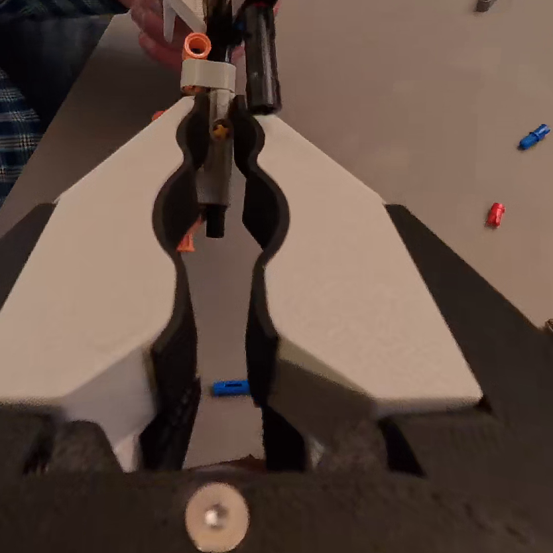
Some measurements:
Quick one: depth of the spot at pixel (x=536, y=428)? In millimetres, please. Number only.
70
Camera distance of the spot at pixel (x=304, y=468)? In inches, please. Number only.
8.6
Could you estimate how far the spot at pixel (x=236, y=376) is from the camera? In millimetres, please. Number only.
237
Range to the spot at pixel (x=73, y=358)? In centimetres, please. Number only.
7.0
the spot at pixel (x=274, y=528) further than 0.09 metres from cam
Nope
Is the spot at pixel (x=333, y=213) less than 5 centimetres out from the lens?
Nope
